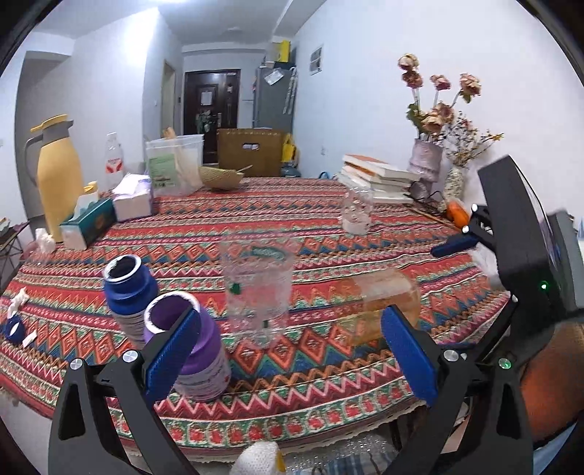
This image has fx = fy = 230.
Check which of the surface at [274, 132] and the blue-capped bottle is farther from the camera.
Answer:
surface at [274, 132]
